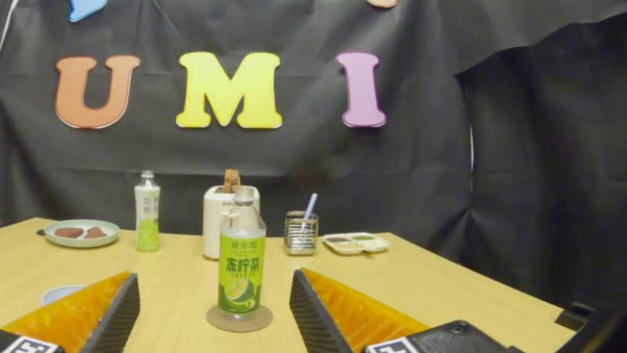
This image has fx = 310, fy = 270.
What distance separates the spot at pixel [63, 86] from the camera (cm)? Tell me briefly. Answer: 75.0 centimetres or so.
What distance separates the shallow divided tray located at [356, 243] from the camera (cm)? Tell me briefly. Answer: 79.7 centimetres or so.
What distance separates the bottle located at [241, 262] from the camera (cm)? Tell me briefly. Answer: 37.6 centimetres or so.
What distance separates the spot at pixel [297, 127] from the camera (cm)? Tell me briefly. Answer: 95.7 centimetres or so.
